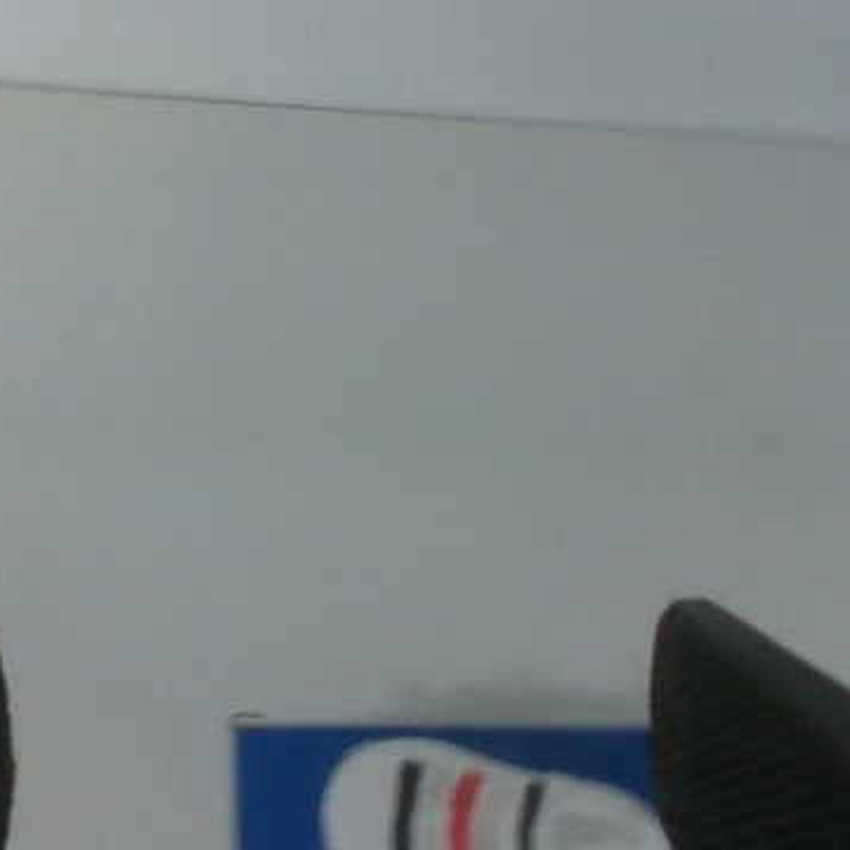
Estimate the distance from the fingertips to the shoe at (497, 806). [cm]
=> 31.3 cm
